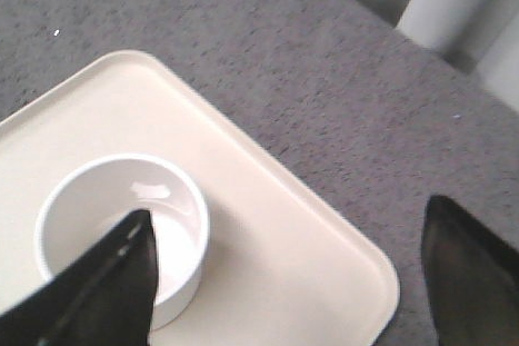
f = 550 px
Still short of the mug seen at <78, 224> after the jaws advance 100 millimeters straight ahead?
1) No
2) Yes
2
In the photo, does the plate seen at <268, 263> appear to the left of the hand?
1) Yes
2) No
1
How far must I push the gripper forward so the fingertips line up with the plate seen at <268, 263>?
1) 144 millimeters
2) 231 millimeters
2
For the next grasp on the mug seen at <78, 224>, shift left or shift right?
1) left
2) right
1
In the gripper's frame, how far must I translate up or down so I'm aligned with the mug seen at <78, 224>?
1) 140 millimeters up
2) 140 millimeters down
2
